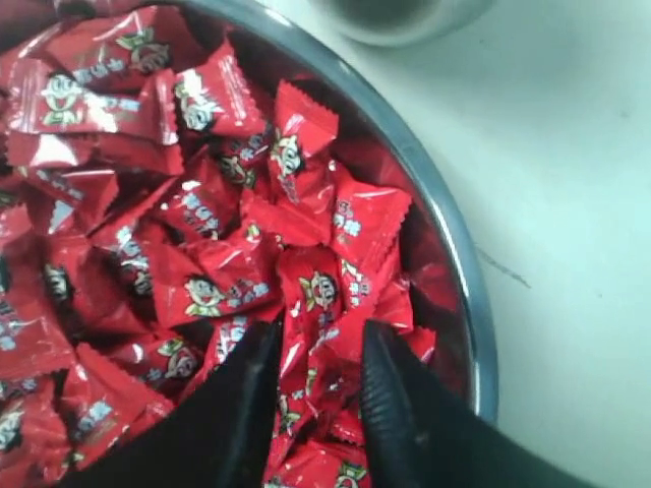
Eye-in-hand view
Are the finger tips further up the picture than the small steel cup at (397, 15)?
no

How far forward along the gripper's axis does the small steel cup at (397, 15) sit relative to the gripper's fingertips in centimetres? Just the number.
4.8

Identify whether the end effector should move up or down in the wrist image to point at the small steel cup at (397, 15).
up

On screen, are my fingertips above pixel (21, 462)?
yes

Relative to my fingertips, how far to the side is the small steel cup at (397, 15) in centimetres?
right: 2.1

